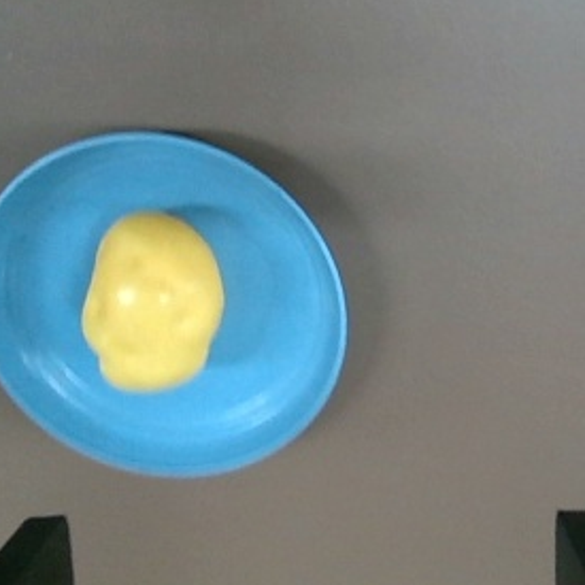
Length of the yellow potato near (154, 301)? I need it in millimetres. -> About 90 millimetres.
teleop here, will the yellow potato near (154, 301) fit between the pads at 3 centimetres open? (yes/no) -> no
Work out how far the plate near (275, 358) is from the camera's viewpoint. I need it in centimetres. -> About 44.5 centimetres.
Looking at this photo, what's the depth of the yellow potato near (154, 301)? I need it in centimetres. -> Approximately 39.0 centimetres.
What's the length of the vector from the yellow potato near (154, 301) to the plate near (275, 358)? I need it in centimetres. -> They're about 8.3 centimetres apart.
